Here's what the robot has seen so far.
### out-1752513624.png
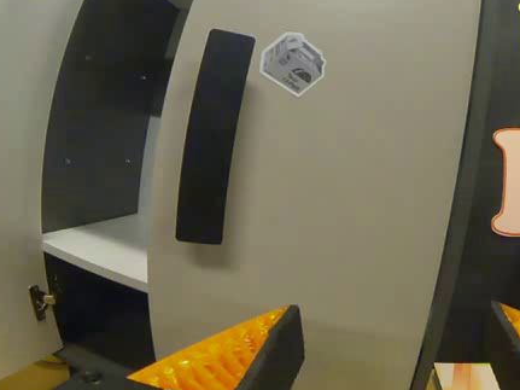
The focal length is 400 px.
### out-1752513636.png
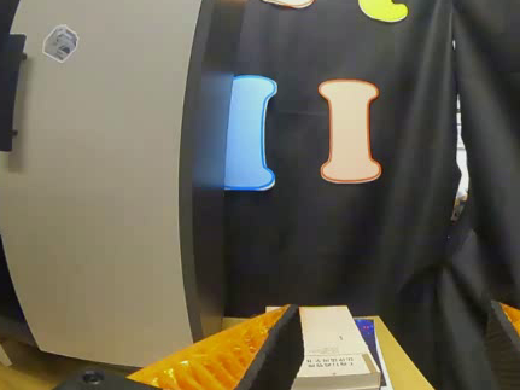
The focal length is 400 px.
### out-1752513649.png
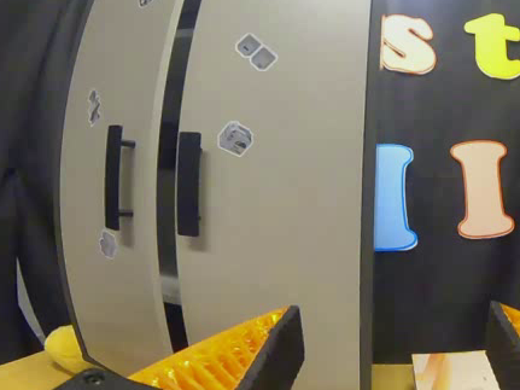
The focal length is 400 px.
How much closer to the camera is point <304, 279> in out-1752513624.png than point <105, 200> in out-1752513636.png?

0.11 m

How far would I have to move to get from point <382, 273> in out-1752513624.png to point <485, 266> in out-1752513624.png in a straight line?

roughly 0.66 m

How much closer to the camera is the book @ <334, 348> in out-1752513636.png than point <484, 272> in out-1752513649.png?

0.29 m

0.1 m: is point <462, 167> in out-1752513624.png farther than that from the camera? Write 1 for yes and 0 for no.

1

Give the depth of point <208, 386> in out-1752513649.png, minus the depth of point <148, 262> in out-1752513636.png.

-0.39 m

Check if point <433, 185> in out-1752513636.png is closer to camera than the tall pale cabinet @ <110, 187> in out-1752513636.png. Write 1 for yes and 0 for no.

0

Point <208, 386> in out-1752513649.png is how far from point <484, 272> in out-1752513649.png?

roughly 1.07 m

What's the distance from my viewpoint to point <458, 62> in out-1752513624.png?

roughly 0.31 m

